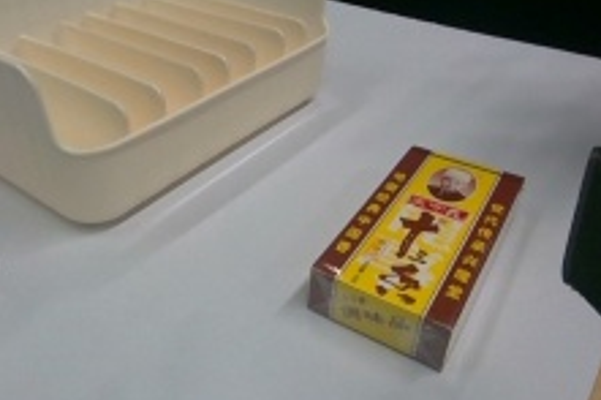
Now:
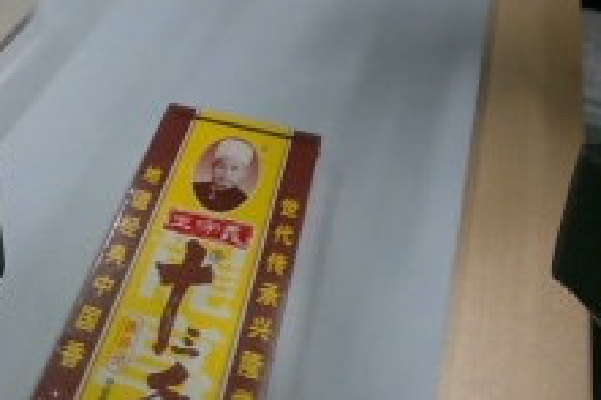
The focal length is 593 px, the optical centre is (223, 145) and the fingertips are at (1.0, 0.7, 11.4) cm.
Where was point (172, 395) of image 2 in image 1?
[407, 277]
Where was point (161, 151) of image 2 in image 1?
[406, 166]
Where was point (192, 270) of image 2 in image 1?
[424, 225]
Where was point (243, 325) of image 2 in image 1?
[458, 256]
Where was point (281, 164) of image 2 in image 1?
[492, 186]
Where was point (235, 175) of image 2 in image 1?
[458, 186]
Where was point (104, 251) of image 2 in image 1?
[365, 205]
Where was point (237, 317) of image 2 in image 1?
[454, 252]
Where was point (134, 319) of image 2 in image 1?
[384, 239]
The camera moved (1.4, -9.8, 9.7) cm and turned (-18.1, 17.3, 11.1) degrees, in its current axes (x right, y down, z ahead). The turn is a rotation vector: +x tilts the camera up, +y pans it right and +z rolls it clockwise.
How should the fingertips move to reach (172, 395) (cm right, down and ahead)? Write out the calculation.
Same point in image 1: (407, 277)
Lens distortion: small
Corrected for the turn = (407, 277) rotated by (18.1, -17.3, -11.1) degrees = (224, 67)
Parallax in y = 67 - 395 = -328 px
Pixels from centre = 67 - 145 = -78 px
Depth = (focal length * move down - pixels from centre * move ahead) / parallax = (593 * (-9.8) - (-78) * 9.7) / (-328) = (-5811.4 - (-756.6)) / (-328) = -5054.8 / (-328) = 15.4 cm
Right of the camera = (x - centre x) * depth / focal length = (172 - 223) * 15.4 / 593 = -1.3 cm
Down from the camera = (y - centre y) * depth / focal length = (395 - 145) * 15.4 / 593 = 6.5 cm
From the fingertips = (right, down, depth) - fingertips = (-1.3, 6.5, 15.4) - (1.0, 0.7, 11.4) = (-2.3, 5.8, 4.0) cm
Between the fingers? no
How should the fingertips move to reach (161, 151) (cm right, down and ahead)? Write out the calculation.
Same point in image 1: (406, 166)
Lens distortion: small
Corrected for the turn = (406, 166) rotated by (18.1, -17.3, -11.1) degrees = (207, -42)
Parallax in y = -42 - 151 = -193 px
Pixels from centre = -42 - 145 = -187 px
Depth = (focal length * move down - pixels from centre * move ahead) / parallax = (593 * (-9.8) - (-187) * 9.7) / (-193) = (-5811.4 - (-1813.9)) / (-193) = -3997.5 / (-193) = 20.7 cm
Right of the camera = (x - centre x) * depth / focal length = (161 - 223) * 20.7 / 593 = -2.2 cm
Down from the camera = (y - centre y) * depth / focal length = (151 - 145) * 20.7 / 593 = 0.2 cm
From the fingertips = (right, down, depth) - fingertips = (-2.2, 0.2, 20.7) - (1.0, 0.7, 11.4) = (-3.2, -0.5, 9.3) cm
Between the fingers? no
